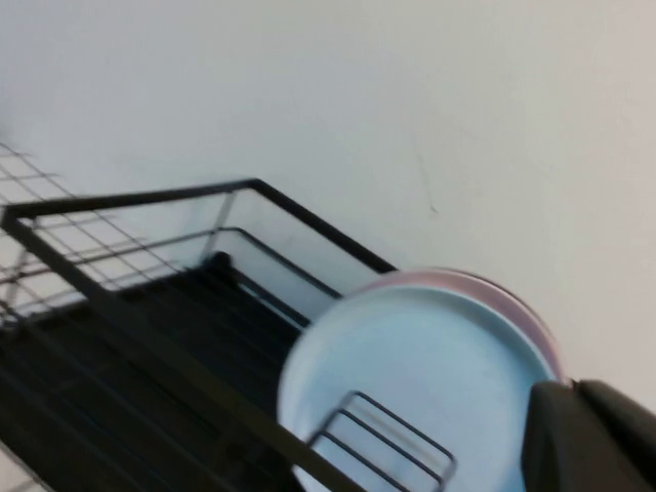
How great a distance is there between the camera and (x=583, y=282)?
0.447m

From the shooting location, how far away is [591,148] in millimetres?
427

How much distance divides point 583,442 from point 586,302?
1.278 feet

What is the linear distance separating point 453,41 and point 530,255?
16.6 centimetres

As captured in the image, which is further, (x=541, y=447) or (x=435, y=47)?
(x=435, y=47)

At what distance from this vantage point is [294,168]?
51.8cm

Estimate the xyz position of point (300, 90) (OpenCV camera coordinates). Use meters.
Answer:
(-0.015, -0.132, 0.502)

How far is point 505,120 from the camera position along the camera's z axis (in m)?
0.446

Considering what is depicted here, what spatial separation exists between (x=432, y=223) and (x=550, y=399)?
384 millimetres

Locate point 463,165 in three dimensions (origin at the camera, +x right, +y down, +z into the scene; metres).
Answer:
(0.108, -0.066, 0.464)

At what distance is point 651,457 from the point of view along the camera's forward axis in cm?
8.8

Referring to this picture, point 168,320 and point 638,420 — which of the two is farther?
point 168,320

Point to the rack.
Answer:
[133,338]

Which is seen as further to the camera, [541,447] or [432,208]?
[432,208]

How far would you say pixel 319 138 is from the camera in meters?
0.504

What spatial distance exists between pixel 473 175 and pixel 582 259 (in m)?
0.098

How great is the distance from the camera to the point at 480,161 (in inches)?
18.05

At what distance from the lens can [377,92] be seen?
478 millimetres

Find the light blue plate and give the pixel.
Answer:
[410, 379]
